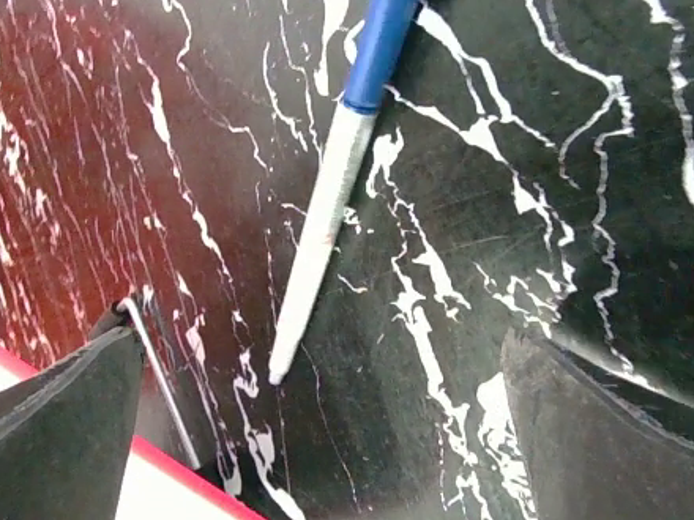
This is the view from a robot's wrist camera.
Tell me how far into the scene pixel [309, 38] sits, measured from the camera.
Maybe 19.9 centimetres.
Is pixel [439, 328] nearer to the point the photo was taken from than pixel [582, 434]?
No
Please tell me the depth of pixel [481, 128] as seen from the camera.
Estimated at 16.1 centimetres.
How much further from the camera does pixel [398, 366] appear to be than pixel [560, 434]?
I'd say 8.8 centimetres.
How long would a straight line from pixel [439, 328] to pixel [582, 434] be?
It's about 8.4 centimetres.
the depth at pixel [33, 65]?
37.4 centimetres.
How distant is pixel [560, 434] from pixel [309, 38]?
Approximately 14.3 centimetres.
